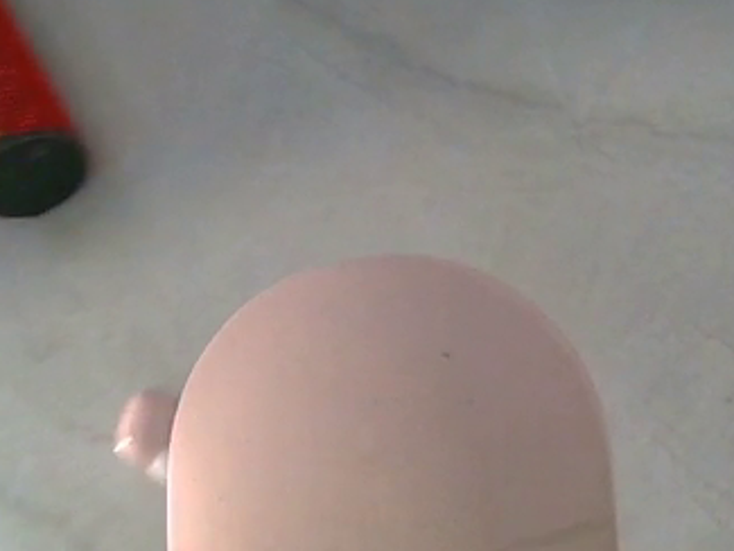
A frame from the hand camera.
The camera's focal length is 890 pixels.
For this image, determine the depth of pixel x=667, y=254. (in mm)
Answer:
250 millimetres.
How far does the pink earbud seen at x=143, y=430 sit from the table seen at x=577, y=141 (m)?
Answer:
0.152 metres.
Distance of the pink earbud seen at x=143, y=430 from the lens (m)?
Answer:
0.249 metres.
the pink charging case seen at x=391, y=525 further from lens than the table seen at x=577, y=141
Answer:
No.
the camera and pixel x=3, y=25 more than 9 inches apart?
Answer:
Yes.
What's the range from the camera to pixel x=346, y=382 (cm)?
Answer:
7.7 centimetres.
